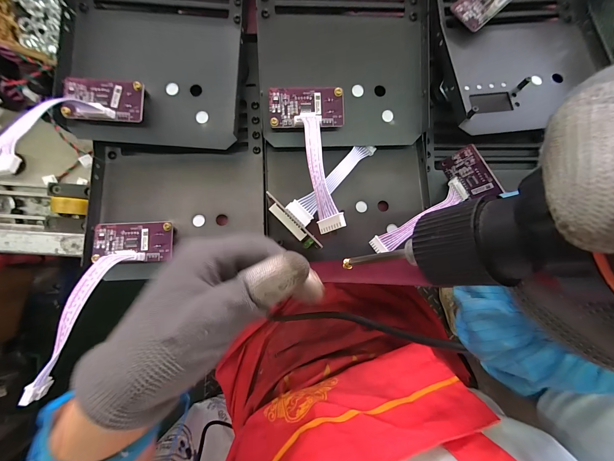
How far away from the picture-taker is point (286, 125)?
0.235 meters

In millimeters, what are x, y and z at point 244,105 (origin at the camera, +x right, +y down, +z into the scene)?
(-58, -118, 254)

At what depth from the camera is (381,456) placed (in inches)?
7.12

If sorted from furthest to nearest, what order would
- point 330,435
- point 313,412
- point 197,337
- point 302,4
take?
point 302,4 → point 313,412 → point 330,435 → point 197,337

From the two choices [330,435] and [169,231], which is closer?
[330,435]

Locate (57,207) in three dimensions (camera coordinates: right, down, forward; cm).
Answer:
(-26.4, -2.4, 28.6)

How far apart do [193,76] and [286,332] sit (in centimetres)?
29.9

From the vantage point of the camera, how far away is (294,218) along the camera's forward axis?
0.726 ft

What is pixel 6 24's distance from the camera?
0.312 m

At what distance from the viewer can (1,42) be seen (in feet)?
0.965

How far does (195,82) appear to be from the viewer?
0.239 metres

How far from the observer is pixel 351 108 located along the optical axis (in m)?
0.251

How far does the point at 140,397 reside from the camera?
0.127m

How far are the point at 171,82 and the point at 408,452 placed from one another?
0.342m

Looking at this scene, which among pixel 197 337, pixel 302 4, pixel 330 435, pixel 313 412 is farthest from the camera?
pixel 302 4

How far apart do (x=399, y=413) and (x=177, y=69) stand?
342 millimetres

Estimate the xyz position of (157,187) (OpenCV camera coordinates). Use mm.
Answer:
(-140, -40, 252)

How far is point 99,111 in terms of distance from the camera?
0.212 m

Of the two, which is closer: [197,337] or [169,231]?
[197,337]

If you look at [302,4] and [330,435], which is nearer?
[330,435]

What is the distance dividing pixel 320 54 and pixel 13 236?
1.138 ft

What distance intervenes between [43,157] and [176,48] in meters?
0.259

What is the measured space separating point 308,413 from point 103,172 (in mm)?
284
